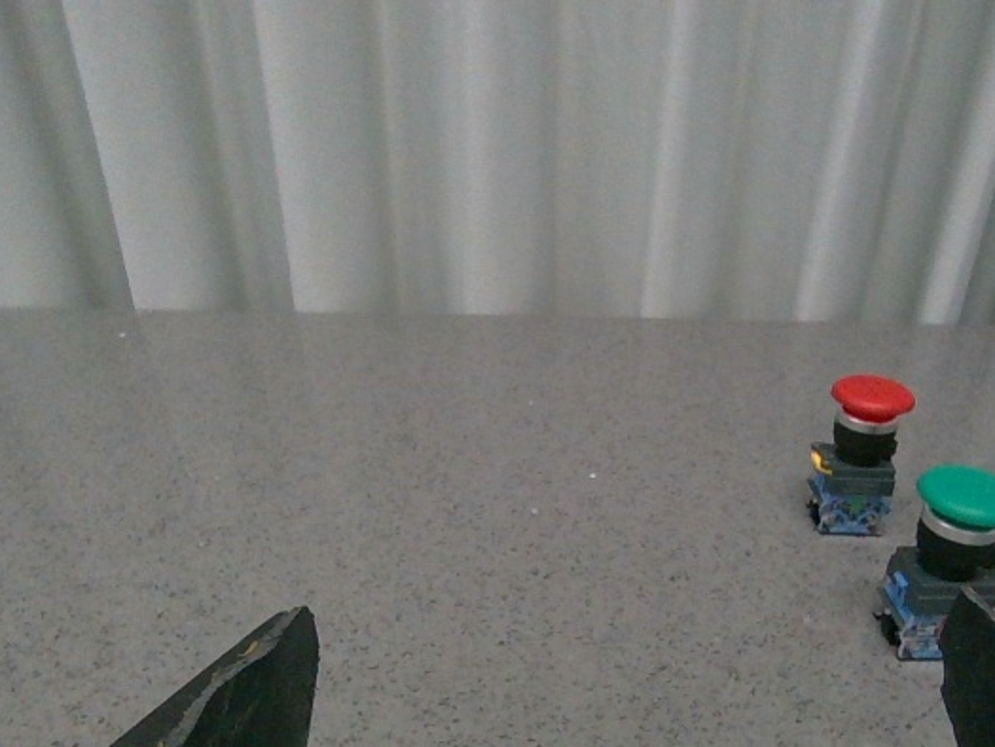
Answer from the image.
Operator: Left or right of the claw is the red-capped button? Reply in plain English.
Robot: In the photo, the red-capped button is found to the right of the gripper.
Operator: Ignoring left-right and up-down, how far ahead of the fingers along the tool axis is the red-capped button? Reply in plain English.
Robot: The approach depth from the fingertips to the red-capped button is about 24.7 centimeters.
